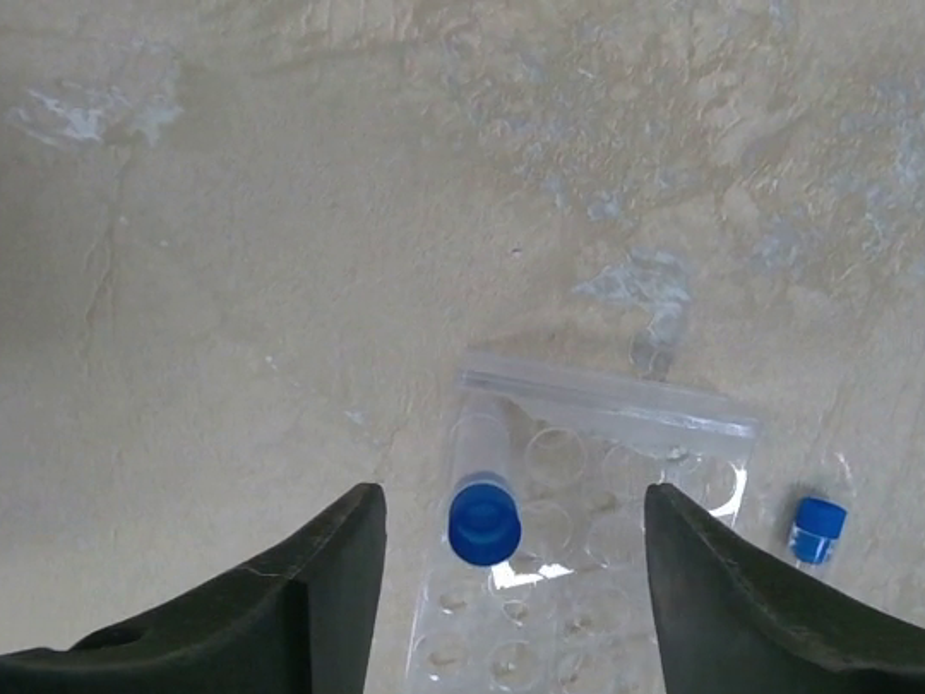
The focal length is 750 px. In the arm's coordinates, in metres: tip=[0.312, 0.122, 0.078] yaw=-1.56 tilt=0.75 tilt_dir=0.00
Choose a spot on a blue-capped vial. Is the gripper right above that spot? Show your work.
Blue-capped vial: pixel (819, 521)
Spot straight below the gripper: (514, 499)
Gap right in the image: about 0.088 m
Gap up in the image: about -0.023 m
Image right, in the arm's axes = (cos(yaw), sin(yaw)) = (cos(-1.56), sin(-1.56)) = (0.011, -1.000)
Image up, in the arm's axes = (-sin(yaw), cos(yaw)) = (1.000, 0.011)
Move = gap right * image right + gap up * image up = 0.088 * (0.011, -1.000) + (-0.023) * (1.000, 0.011) = (-0.022, -0.088) m
New position = tip + move = (0.312, 0.122) + (-0.022, -0.088) = (0.290, 0.034) m
Length of the move = sqrt((-0.022)^2 + (-0.088)^2) = 0.091 m
Lined up (within 0.02 m)? 0.091 >= 0.02, so no
